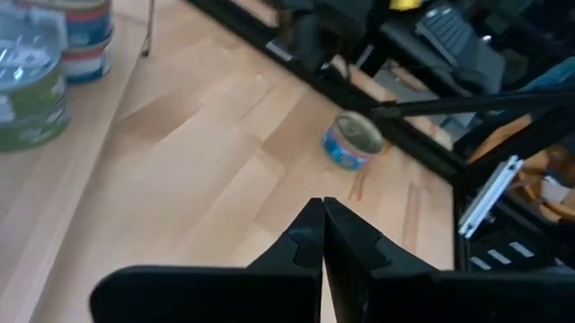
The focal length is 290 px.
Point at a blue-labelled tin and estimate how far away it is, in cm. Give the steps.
Pixel: (352, 138)
Edges: (333, 123), (370, 159)
Apparent size = sqrt((370 - 333)^2 + (159 - 123)^2) = 52 px
Actual size: about 7.4 cm
Distance = focal length * actual size / apparent size = 290 * 7.4 / 52 = 41.3 cm
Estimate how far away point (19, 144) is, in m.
0.216
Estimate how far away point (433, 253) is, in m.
0.419
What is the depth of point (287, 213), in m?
0.350
